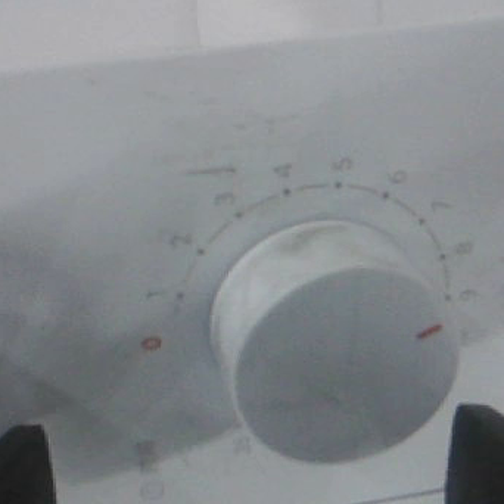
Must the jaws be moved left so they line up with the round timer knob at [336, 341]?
no
